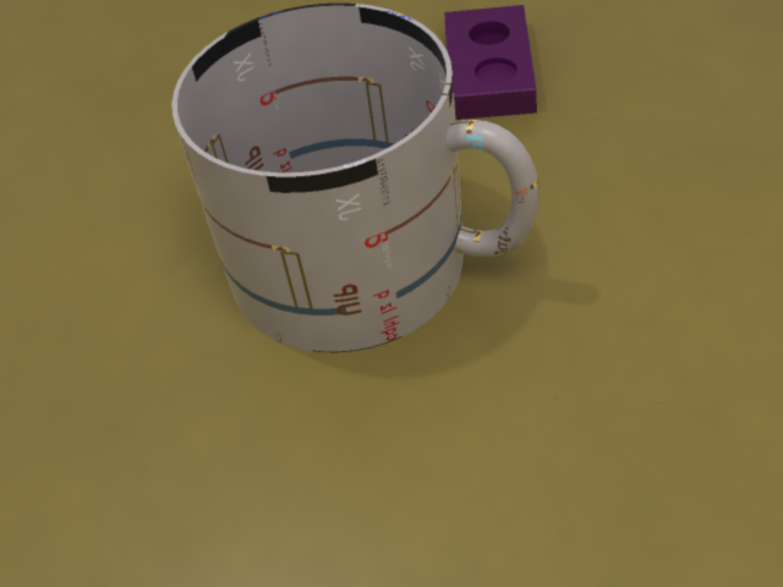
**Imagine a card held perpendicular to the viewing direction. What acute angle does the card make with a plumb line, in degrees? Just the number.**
47

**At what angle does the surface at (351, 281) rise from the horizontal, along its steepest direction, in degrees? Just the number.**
89

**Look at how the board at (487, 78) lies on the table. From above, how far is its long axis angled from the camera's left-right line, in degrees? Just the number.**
90

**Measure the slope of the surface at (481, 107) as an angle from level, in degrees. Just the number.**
90

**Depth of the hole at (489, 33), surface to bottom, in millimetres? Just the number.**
7

